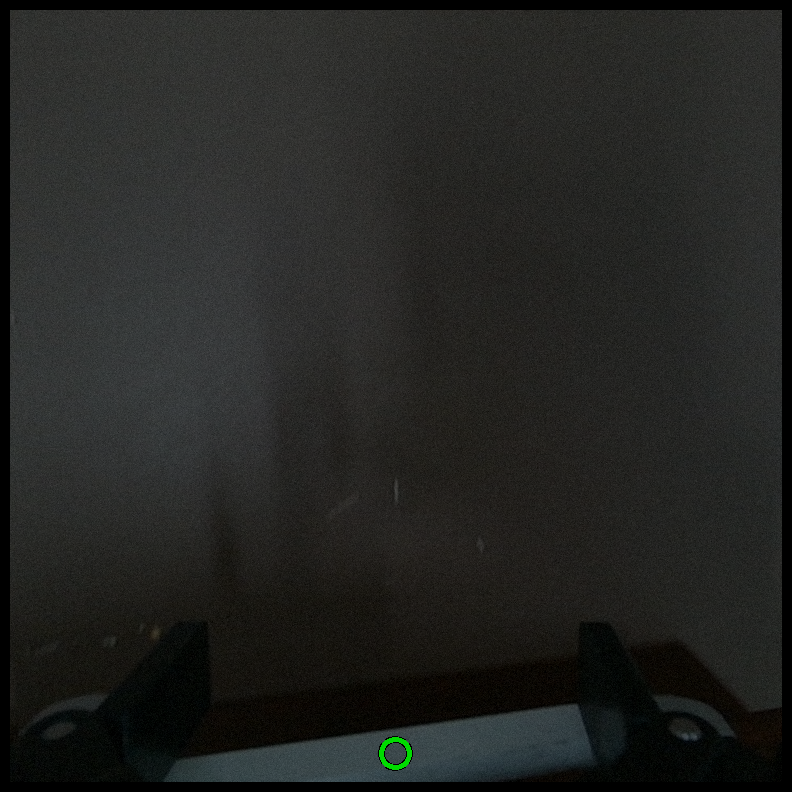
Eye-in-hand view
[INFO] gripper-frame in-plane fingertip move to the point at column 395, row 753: Right by 0.1 inches and down by 0.9 inches.
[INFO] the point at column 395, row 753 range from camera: 6.0 inches.
